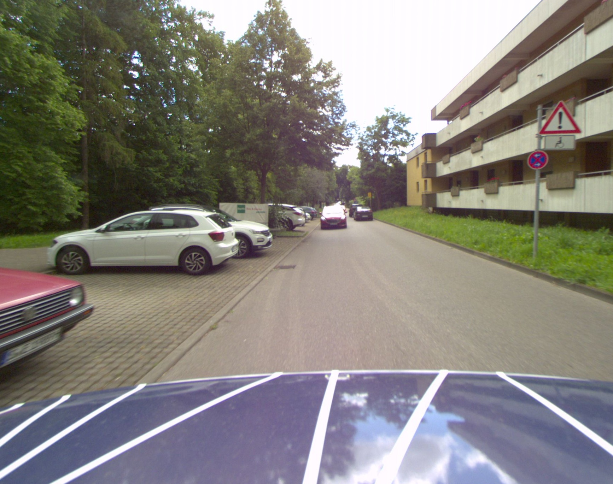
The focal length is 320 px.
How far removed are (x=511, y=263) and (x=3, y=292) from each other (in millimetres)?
8725

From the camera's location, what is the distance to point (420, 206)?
32266 mm

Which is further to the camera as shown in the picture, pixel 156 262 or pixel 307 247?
pixel 307 247

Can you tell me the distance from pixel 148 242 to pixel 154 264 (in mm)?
1004

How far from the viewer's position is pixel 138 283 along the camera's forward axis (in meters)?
7.44

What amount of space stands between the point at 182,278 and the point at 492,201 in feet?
56.3

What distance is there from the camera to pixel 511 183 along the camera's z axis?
59.5ft

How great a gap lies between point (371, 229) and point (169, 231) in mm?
14754

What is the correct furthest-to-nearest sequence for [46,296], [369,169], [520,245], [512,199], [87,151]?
[369,169] > [87,151] > [512,199] > [520,245] > [46,296]

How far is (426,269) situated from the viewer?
25.8ft

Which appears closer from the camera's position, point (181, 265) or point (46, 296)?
point (46, 296)

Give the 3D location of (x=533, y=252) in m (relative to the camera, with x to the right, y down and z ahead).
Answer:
(5.42, 0.25, 7.25)

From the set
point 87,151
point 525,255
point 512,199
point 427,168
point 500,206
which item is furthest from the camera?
point 427,168

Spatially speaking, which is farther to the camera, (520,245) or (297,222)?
(297,222)

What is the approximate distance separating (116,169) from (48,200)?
661 cm

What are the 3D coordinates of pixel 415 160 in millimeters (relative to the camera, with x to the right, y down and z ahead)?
(12527, -9238, 34694)

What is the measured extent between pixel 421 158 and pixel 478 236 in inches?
953

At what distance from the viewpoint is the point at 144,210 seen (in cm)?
2700

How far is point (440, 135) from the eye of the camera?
26200 mm

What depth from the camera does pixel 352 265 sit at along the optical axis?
29.4ft

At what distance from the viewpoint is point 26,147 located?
17.2 meters

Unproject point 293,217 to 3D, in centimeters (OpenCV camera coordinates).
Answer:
(-69, -158, 1971)

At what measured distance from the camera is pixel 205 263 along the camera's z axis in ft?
24.2
